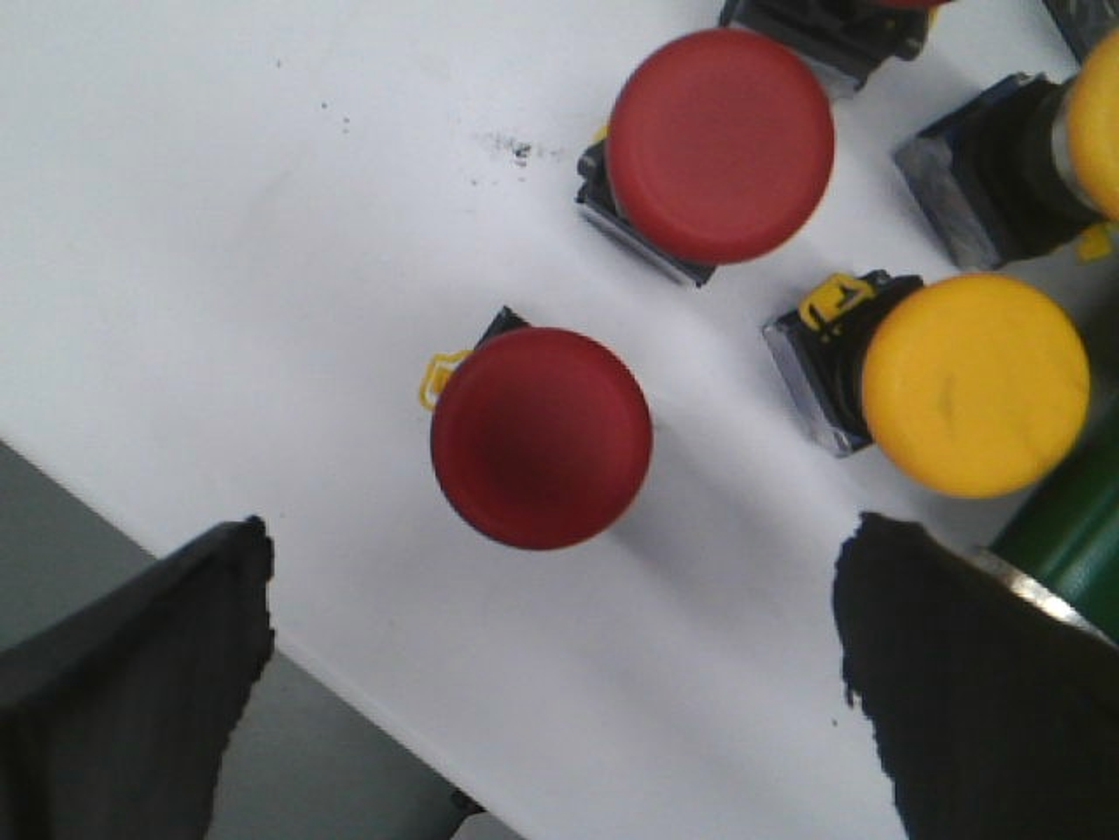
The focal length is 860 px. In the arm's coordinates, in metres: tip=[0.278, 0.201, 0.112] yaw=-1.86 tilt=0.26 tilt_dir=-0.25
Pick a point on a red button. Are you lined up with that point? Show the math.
Red button: pixel (542, 438)
Spot straight below the gripper: (556, 557)
Offset right in the picture: about -0.003 m
Offset up in the picture: about 0.021 m
Picture right, in the arm's axes = (cos(yaw), sin(yaw)) = (cos(-1.86), sin(-1.86)) = (-0.285, -0.958)
Picture up, in the arm's axes = (-sin(yaw), cos(yaw)) = (0.958, -0.285)
Move = offset right * picture right + offset up * picture up = -0.003 * (-0.285, -0.958) + 0.021 * (0.958, -0.285) = (0.021, -0.003) m
Goal = tip + move = (0.278, 0.201) + (0.021, -0.003) = (0.299, 0.198) m
Distance to move = sqrt(0.021^2 + (-0.003)^2) = 0.021 m
Lined up (within 0.02 m)? 0.021 >= 0.02, so no
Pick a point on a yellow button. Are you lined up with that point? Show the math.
Yellow button: pixel (971, 382)
Spot straight below the gripper: (556, 557)
Offset right in the picture: about 0.069 m
Offset up in the picture: about 0.033 m
Picture right, in the arm's axes = (cos(yaw), sin(yaw)) = (cos(-1.86), sin(-1.86)) = (-0.285, -0.958)
Picture up, in the arm's axes = (-sin(yaw), cos(yaw)) = (0.958, -0.285)
Move = offset right * picture right + offset up * picture up = 0.069 * (-0.285, -0.958) + 0.033 * (0.958, -0.285) = (0.012, -0.076) m
Goal = tip + move = (0.278, 0.201) + (0.012, -0.076) = (0.290, 0.125) m
Distance to move = sqrt(0.012^2 + (-0.076)^2) = 0.077 m
Lined up (within 0.02 m)? 0.077 >= 0.02, so no
